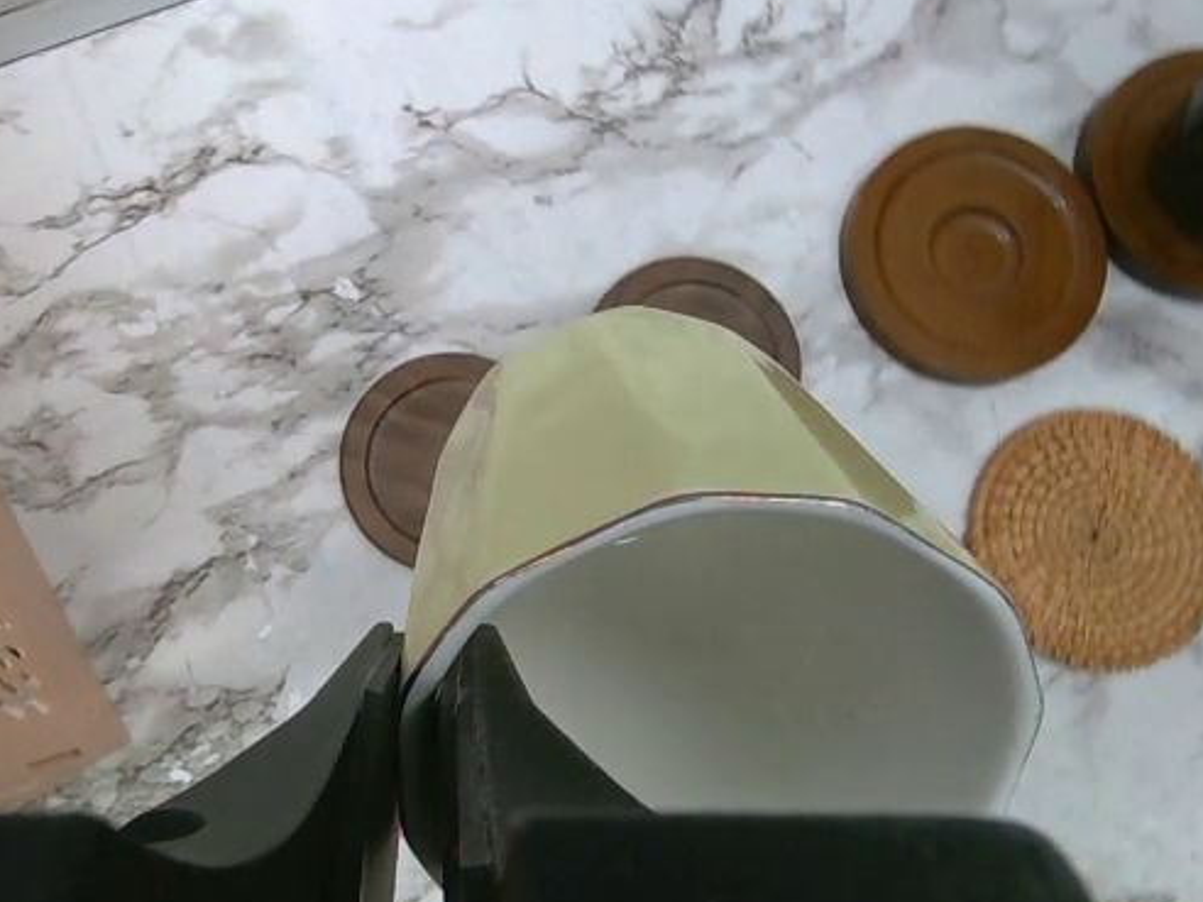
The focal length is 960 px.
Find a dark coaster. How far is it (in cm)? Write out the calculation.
Position in the image: (974, 257)
Edge pixels: (881, 165), (1064, 348)
Size in pixels = √((1064 − 881)² + (348 − 165)²) = 259 px
Physical size ≈ 10.7 cm
Depth = focal length × physical size ÷ size in pixels = 960 × 10.7 ÷ 259 = 39.7 cm
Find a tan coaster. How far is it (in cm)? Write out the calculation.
Position in the image: (1099, 526)
Edge pixels: (1029, 423), (1179, 647)
Size in pixels = √((1179 − 1029)² + (647 − 423)²) = 270 px
Physical size ≈ 10.8 cm
Depth = focal length × physical size ÷ size in pixels = 960 × 10.8 ÷ 270 = 38.4 cm
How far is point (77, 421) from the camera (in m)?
0.386
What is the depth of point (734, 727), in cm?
16.7
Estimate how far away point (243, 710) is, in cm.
37.5
